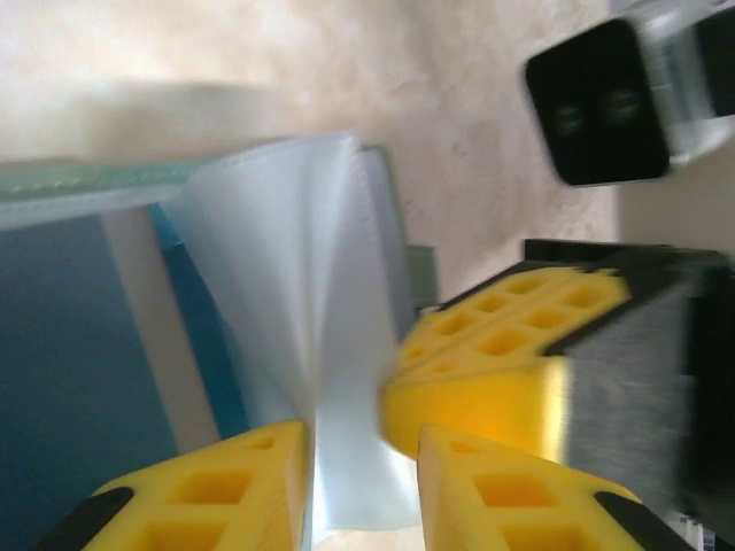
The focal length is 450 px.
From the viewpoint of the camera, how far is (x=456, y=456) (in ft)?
0.246

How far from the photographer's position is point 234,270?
9.3 centimetres

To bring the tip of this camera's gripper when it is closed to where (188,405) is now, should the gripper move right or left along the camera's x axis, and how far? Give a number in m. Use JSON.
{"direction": "left", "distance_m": 0.039}

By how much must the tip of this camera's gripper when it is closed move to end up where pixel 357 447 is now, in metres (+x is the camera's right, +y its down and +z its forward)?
(-0.001, 0.006, 0.015)

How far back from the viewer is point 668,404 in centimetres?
10.0

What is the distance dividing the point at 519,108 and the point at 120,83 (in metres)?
0.244

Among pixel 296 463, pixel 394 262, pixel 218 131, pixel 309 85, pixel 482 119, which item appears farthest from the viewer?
pixel 482 119

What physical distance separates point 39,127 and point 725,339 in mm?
150

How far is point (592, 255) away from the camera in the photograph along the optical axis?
13.8cm

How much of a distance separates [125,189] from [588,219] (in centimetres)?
42.5

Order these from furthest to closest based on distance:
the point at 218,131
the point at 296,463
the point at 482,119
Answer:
1. the point at 482,119
2. the point at 218,131
3. the point at 296,463

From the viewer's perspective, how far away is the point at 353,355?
0.104m

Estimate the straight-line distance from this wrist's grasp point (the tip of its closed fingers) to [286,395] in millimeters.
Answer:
20

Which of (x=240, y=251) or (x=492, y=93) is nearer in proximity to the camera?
(x=240, y=251)

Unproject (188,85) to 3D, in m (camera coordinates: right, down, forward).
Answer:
(-0.039, -0.044, 0.102)

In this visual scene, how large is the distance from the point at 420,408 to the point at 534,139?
0.838 ft

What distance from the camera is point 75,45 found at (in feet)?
0.275

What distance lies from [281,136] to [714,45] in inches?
4.03

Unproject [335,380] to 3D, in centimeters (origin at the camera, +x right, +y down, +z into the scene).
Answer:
(-0.5, 2.3, 10.3)

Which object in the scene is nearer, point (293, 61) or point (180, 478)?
point (180, 478)

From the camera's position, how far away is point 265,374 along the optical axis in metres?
0.102

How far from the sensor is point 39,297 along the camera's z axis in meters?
0.079

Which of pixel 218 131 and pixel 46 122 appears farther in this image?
pixel 218 131

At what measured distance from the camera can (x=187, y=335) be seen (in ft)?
0.331

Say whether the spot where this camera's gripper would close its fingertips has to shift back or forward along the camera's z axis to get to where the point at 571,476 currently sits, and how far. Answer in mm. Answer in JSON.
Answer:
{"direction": "back", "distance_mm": 25}

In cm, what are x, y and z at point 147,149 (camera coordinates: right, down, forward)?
(-4.5, -2.7, 9.5)
